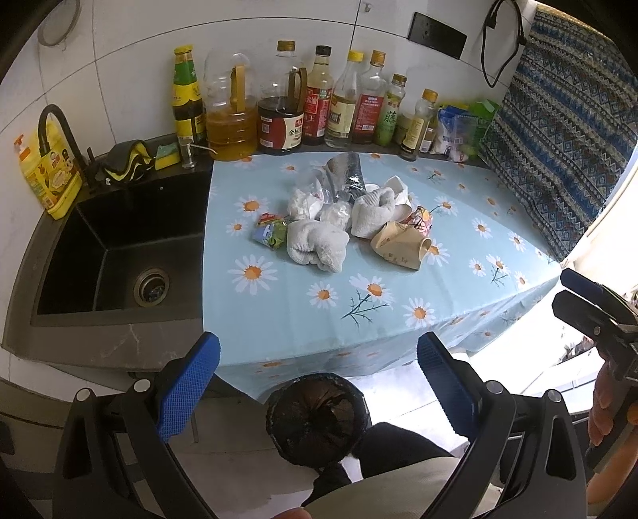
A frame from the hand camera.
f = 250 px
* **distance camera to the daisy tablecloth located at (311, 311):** 12.5 in
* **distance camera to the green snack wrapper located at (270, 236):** 13.7 in
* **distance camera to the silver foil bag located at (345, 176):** 16.0 in
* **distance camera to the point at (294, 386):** 22.1 in
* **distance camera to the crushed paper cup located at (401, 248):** 13.5 in
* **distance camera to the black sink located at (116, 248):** 20.4 in
